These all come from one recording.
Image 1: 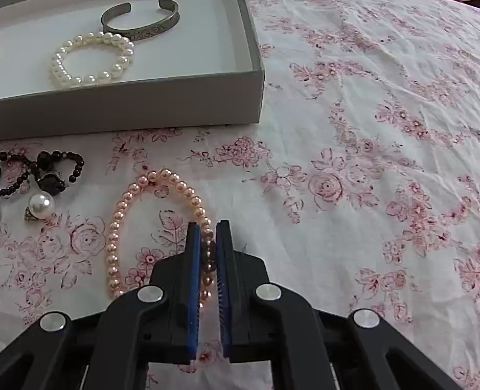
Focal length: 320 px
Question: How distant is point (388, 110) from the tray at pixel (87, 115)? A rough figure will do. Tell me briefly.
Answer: 18 centimetres

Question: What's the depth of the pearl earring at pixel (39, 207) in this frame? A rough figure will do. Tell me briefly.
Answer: Its depth is about 12 centimetres.

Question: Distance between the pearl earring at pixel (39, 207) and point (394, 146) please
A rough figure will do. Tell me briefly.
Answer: roughly 19 centimetres

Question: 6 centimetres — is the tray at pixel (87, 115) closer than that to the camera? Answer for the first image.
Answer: no

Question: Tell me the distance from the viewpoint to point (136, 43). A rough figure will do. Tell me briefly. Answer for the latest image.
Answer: Around 21 centimetres.

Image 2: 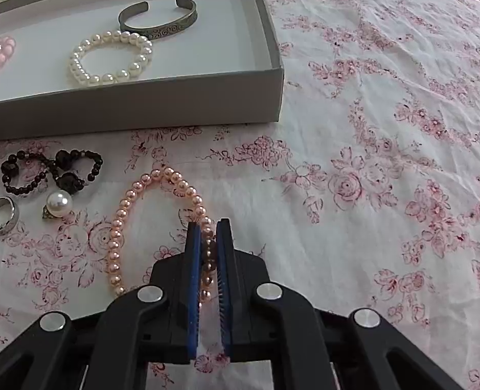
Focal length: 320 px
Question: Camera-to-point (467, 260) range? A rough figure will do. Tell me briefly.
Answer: 12 centimetres or so.

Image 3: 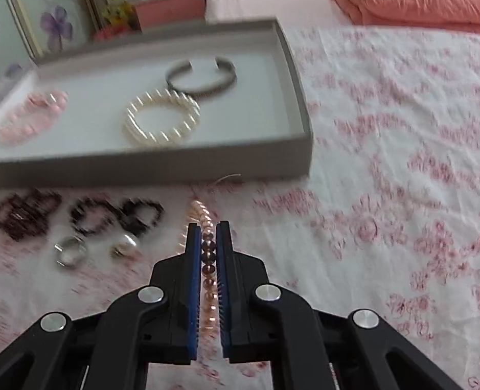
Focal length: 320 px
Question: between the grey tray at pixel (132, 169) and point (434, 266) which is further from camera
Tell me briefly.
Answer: The grey tray at pixel (132, 169) is deeper.

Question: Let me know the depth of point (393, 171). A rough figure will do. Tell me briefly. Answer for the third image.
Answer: The depth is 20 centimetres.

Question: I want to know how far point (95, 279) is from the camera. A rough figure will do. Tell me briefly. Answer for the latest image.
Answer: Roughly 16 centimetres from the viewpoint.

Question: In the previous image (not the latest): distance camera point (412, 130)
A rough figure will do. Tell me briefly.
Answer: It's about 16 centimetres away.

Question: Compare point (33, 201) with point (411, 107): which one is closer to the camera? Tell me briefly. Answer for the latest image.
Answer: Going with point (33, 201).

